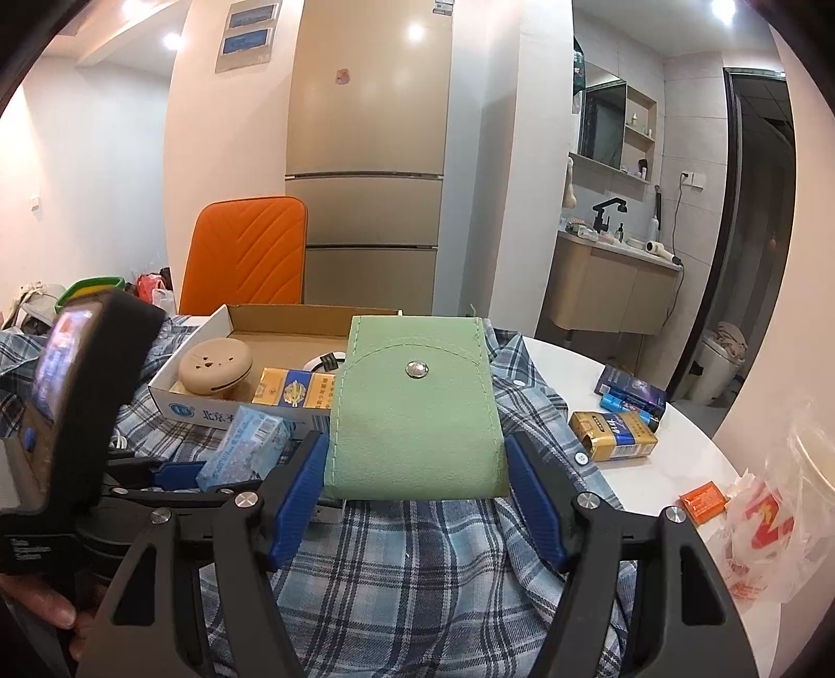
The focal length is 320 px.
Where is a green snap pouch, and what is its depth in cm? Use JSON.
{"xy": [416, 429], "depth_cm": 12.3}
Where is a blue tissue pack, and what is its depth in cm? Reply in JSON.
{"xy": [250, 448], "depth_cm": 18.6}
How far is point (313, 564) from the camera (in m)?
0.158
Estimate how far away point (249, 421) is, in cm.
20.2
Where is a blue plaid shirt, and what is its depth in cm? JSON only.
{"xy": [410, 587], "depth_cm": 15.3}
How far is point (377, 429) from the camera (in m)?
0.123
